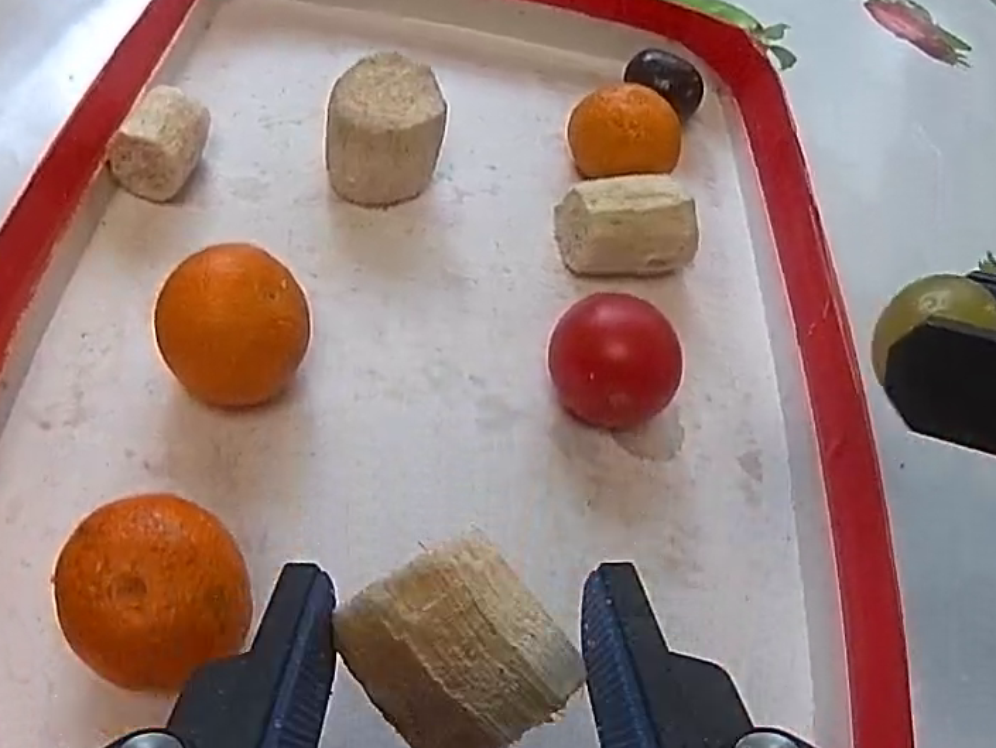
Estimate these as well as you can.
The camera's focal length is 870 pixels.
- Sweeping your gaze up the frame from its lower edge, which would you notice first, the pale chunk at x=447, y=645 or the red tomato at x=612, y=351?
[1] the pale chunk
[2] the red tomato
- 1
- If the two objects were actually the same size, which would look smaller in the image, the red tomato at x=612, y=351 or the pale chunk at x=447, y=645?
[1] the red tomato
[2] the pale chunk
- 1
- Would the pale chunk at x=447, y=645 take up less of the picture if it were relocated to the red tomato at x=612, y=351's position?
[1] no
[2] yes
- 2
